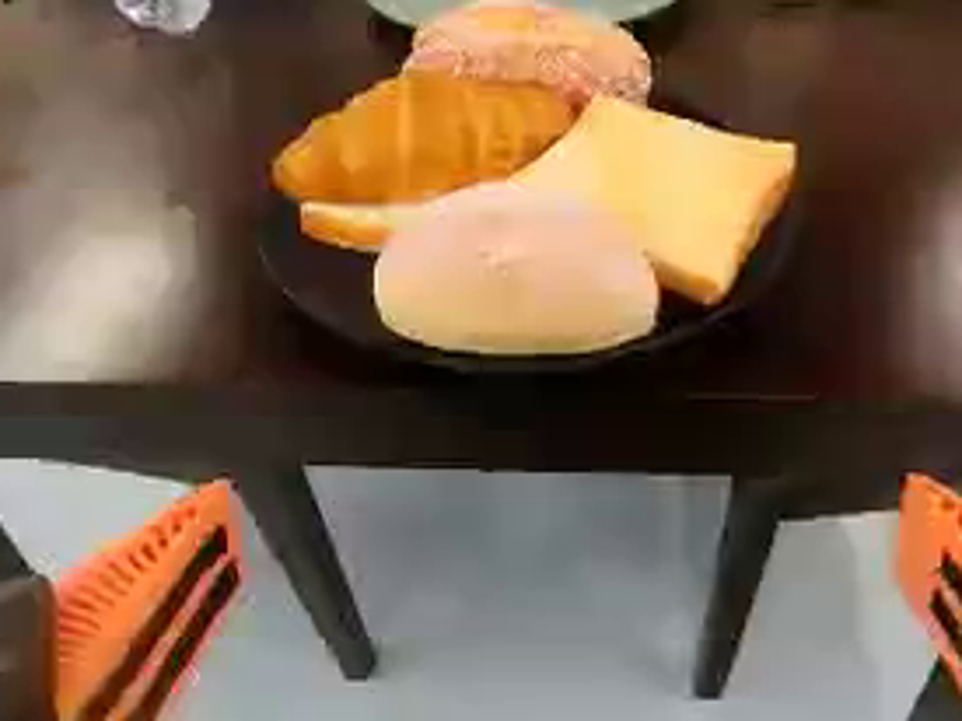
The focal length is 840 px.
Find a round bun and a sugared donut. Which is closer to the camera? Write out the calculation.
Round bun: at (515, 274), depth: about 30.9 cm
Sugared donut: at (533, 47), depth: about 43.5 cm
Depths: 30.9 < 43.5
Answer: round bun
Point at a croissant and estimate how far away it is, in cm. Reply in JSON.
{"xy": [428, 141], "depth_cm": 37.9}
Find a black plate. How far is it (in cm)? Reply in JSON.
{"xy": [334, 295], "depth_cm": 35.4}
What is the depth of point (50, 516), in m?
1.083
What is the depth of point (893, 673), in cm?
93.1
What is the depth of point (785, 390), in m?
0.328
